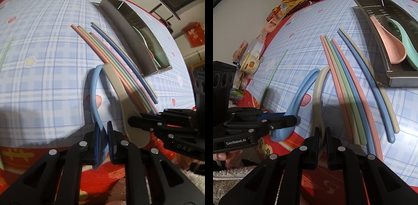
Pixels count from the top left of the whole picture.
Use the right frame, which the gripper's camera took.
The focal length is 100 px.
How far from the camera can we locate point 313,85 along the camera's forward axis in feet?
0.540

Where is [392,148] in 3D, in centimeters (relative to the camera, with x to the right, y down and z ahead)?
(8.8, 5.3, 7.6)

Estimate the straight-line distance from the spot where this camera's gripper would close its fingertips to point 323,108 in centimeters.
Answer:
3.4

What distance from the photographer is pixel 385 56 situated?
2.74 inches

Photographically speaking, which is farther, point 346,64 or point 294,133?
point 294,133

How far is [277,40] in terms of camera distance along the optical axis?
368 mm

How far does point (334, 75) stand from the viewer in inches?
5.57

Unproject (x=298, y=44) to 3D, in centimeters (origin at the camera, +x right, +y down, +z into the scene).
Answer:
(-4.9, -16.1, 23.6)

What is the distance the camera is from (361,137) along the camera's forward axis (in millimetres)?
97

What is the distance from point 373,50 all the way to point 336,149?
150 mm

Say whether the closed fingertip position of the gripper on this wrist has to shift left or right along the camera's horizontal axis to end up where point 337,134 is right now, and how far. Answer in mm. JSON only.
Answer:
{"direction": "right", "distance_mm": 19}

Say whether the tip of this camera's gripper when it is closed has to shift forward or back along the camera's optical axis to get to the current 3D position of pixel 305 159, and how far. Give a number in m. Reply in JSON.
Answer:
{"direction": "back", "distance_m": 0.058}

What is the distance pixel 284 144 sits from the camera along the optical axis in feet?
0.560

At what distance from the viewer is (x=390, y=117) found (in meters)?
0.084

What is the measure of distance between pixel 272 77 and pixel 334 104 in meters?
0.218

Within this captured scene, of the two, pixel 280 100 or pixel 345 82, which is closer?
pixel 345 82

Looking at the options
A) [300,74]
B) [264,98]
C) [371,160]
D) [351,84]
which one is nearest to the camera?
[371,160]

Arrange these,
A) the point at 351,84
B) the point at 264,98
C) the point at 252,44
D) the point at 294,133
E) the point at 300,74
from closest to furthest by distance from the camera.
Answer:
the point at 351,84
the point at 294,133
the point at 300,74
the point at 264,98
the point at 252,44

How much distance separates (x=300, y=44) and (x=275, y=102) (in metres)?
0.173

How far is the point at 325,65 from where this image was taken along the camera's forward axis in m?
0.161

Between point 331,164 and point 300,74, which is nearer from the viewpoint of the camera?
point 331,164

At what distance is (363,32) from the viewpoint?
134 millimetres

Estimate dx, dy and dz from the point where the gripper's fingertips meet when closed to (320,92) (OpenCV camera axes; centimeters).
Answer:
(-0.2, -5.3, 1.2)

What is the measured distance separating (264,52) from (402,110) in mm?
611

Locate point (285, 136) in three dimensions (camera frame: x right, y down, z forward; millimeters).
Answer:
(-50, 55, 147)

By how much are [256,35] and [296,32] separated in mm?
638

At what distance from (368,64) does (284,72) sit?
19.1cm
